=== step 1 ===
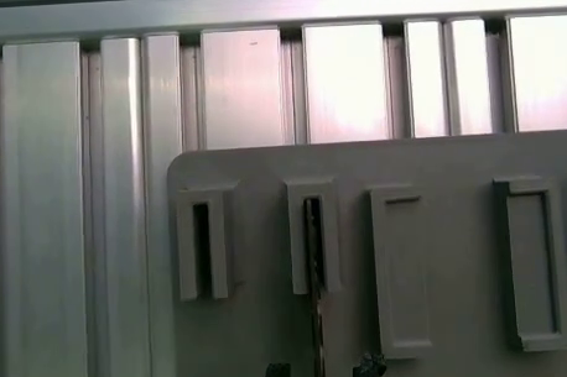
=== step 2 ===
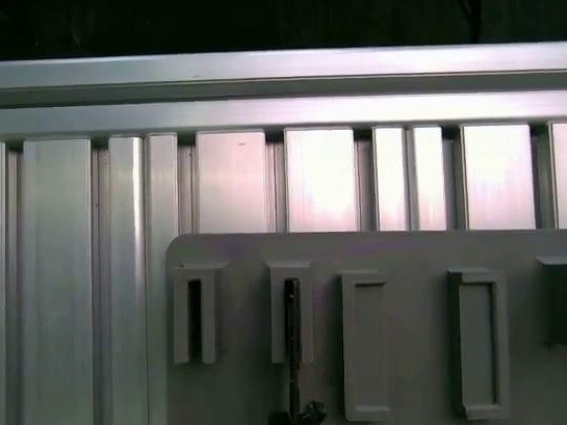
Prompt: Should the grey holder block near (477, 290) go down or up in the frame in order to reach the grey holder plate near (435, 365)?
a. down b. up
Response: a

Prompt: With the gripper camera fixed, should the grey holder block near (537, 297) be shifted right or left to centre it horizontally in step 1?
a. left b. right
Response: a

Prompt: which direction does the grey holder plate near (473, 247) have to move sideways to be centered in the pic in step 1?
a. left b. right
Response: a

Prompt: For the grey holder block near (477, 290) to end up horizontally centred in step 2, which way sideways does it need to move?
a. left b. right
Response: a

